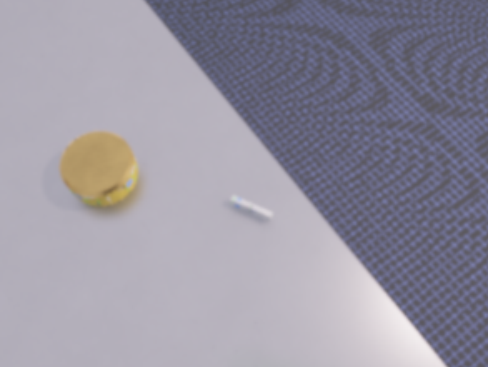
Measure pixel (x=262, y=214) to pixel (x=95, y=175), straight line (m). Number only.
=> 0.19
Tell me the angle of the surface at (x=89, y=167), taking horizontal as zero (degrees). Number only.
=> 0
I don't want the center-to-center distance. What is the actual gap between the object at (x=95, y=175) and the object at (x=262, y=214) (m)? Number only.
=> 0.12
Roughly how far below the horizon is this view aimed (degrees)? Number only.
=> 65
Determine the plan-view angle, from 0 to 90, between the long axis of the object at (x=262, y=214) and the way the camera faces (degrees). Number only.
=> 70
